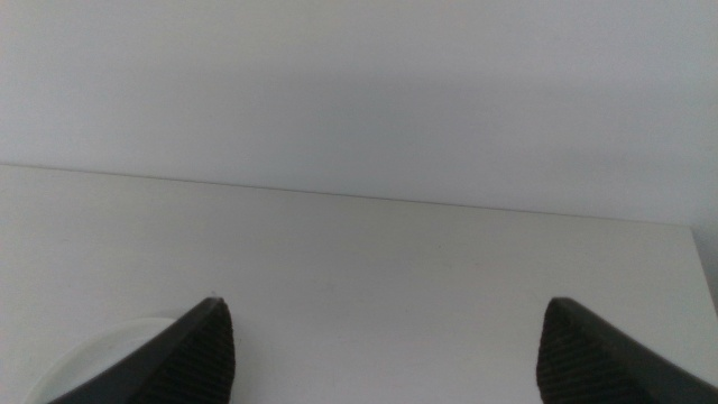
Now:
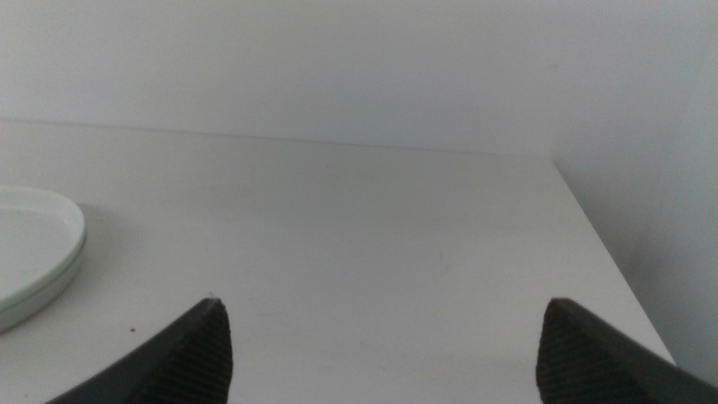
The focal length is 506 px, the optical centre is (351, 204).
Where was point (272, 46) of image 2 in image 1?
[387, 129]
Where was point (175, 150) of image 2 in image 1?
[298, 230]
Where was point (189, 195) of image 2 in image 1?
[317, 305]
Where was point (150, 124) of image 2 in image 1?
[271, 188]
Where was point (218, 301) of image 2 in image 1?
on the gripper
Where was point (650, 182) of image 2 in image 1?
out of view
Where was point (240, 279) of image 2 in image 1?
out of view
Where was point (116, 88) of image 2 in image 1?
[237, 161]
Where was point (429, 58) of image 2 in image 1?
[562, 139]
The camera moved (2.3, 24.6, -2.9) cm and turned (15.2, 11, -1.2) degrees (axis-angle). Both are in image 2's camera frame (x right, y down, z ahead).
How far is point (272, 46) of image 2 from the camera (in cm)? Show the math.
Match in image 1: (387, 129)
Lens distortion: small
Corrected for the turn = (387, 129) rotated by (-15.2, -11, 1.2) degrees = (289, 264)
Shift in y = 264 - 46 = 218 px
Pixels from centre = 264 - 204 = 60 px
Depth = (focal length · move down - pixels from centre · move ahead) / shift = (506 · 24.6 - 60 · (-2.9)) / 218 = (12447.6 - (-174)) / 218 = 12621.6 / 218 = 57.9 cm
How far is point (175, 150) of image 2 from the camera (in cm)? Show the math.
Match in image 1: (298, 230)
Lens distortion: small
Corrected for the turn = (298, 230) rotated by (-15.2, -11, 1.2) degrees = (188, 372)
Shift in y = 372 - 150 = 222 px
Pixels from centre = 372 - 204 = 168 px
Depth = (focal length · move down - pixels from centre · move ahead) / shift = (506 · 24.6 - 168 · (-2.9)) / 222 = (12447.6 - (-487.2)) / 222 = 12934.8 / 222 = 58.3 cm
